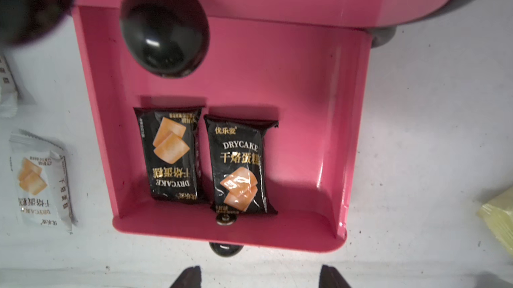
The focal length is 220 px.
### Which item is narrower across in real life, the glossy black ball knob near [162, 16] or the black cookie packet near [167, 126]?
the glossy black ball knob

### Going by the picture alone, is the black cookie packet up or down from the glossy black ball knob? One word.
down

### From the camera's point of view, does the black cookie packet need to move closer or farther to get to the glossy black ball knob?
closer

